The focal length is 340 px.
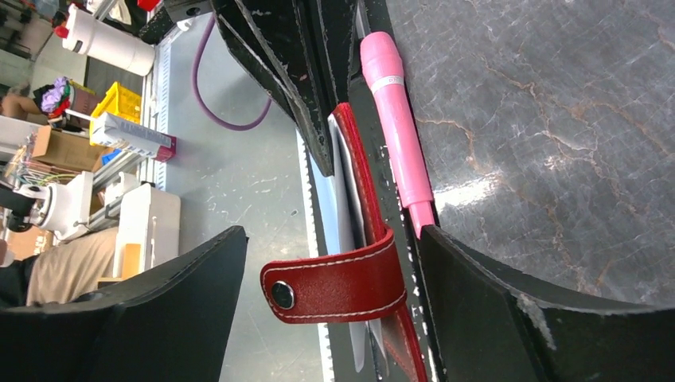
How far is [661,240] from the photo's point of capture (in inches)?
9.33

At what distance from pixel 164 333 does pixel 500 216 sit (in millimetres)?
289

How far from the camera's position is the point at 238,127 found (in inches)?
21.62

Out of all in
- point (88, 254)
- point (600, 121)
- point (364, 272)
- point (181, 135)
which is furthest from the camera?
point (88, 254)

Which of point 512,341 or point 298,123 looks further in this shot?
point 298,123

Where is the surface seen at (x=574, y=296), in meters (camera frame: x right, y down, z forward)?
(0.051, 0.022, 0.073)

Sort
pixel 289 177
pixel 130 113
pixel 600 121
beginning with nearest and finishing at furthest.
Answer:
pixel 600 121 → pixel 289 177 → pixel 130 113

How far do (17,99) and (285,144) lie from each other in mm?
4256

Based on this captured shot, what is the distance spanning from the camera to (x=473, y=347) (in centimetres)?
9.1

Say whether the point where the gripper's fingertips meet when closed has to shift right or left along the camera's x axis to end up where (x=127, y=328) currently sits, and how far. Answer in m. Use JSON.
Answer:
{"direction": "left", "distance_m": 0.038}

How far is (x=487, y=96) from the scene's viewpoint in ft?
1.08

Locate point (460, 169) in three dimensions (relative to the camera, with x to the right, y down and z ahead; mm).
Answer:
(120, -22, 330)

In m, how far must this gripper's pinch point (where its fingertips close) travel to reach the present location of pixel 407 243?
0.21

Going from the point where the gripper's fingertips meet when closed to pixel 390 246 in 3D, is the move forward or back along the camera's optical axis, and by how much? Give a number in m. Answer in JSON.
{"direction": "back", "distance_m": 0.048}

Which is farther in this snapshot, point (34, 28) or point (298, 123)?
point (34, 28)

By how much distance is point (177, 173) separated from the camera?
25.27 inches

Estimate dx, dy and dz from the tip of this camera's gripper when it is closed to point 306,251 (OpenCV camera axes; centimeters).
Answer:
(-3.4, 5.5, 26.9)

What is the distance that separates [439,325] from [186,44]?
2.605 ft

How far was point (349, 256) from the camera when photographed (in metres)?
0.10

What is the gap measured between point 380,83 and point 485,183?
0.15 metres

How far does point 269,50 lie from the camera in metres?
0.12

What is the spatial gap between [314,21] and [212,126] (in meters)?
0.54

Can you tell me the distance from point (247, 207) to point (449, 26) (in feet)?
1.14

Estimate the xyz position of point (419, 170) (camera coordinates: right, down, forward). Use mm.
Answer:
(85, -22, 349)

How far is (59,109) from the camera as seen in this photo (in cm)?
295.4

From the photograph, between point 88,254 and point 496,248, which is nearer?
point 496,248

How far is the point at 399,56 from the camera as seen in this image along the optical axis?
1.271 feet
